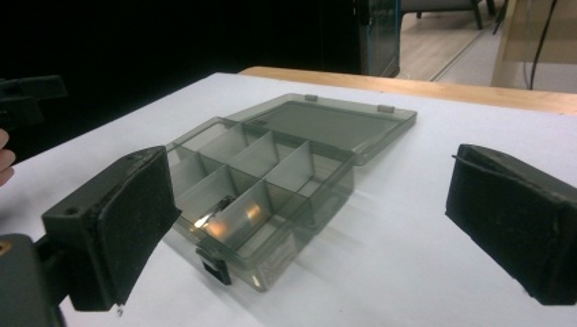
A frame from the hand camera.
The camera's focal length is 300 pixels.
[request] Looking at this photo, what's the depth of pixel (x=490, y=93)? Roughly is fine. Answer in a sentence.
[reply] The distance between the lens and pixel (x=490, y=93) is 41cm.
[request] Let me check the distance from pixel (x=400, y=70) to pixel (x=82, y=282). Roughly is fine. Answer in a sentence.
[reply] The vector from pixel (x=400, y=70) to pixel (x=82, y=282) has a length of 265cm.
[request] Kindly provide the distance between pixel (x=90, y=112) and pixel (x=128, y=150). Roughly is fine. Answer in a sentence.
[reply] The segment joining pixel (x=90, y=112) and pixel (x=128, y=150) has a length of 38cm.
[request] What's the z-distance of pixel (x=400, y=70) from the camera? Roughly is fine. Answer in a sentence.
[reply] The distance from the camera to pixel (x=400, y=70) is 240cm.
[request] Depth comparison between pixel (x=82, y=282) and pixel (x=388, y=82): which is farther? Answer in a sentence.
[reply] Comparing pixel (x=388, y=82) and pixel (x=82, y=282), the more distant object is pixel (x=388, y=82).
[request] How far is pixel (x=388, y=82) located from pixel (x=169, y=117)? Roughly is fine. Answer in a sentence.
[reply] Pixel (x=388, y=82) and pixel (x=169, y=117) sit about 38cm from each other.
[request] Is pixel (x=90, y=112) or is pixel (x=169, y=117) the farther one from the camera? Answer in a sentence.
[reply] Ranking pixel (x=90, y=112) and pixel (x=169, y=117) by depth, the farther comes out as pixel (x=90, y=112).
